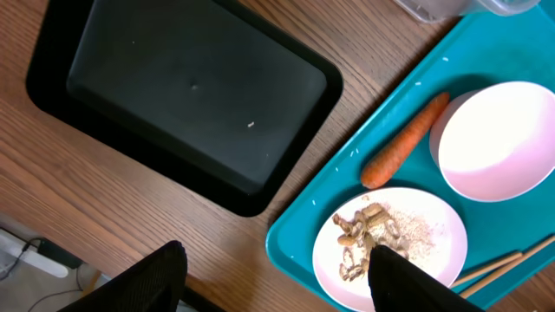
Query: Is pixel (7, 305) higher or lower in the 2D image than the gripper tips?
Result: In the 2D image, pixel (7, 305) appears lower than the gripper tips.
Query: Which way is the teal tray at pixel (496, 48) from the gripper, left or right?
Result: Right, that's it.
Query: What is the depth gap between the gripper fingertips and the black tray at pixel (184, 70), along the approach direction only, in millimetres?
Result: Around 239 mm to go.
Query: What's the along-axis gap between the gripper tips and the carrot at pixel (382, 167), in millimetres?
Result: 197 mm in the pointing direction.
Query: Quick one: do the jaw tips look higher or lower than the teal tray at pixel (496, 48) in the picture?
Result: In the picture, the jaw tips appear lower than the teal tray at pixel (496, 48).
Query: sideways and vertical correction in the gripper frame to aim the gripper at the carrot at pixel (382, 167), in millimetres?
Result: Aligning the claw with the carrot at pixel (382, 167) in the gripper frame takes 113 mm to the right and 72 mm down.
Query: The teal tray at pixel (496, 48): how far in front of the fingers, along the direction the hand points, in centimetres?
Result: 23.6 cm ahead.
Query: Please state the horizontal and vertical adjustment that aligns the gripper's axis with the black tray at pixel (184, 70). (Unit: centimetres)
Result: It's 10.0 cm to the left and 2.3 cm up in the gripper's frame.
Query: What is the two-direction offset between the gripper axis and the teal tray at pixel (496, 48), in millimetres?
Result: The sideways and vertical offset from the gripper's axis to the teal tray at pixel (496, 48) is 224 mm to the right and 46 mm up.
